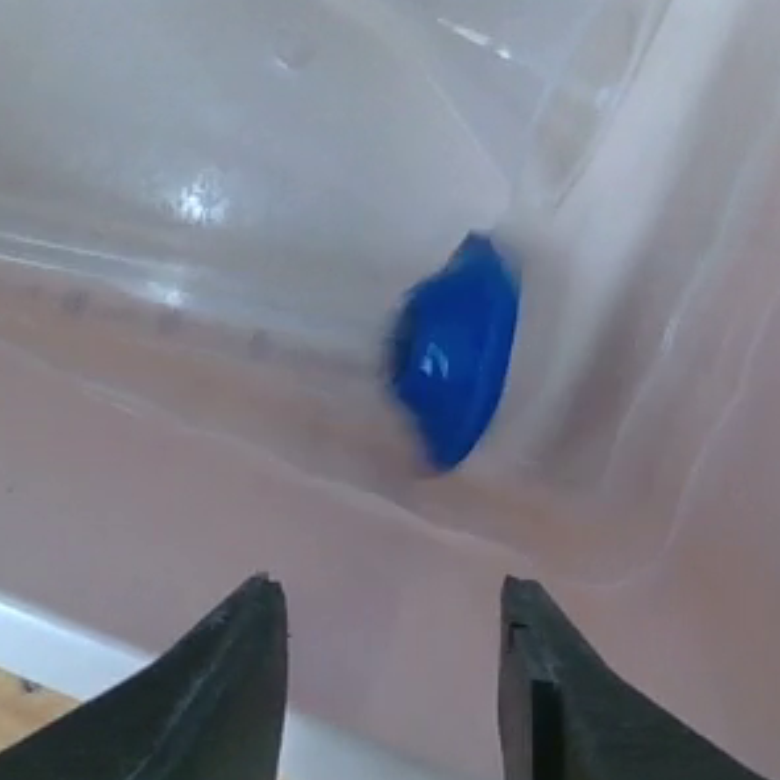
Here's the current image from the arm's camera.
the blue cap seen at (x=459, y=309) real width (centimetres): 2.9
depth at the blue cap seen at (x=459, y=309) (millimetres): 273
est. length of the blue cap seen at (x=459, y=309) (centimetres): 5.4
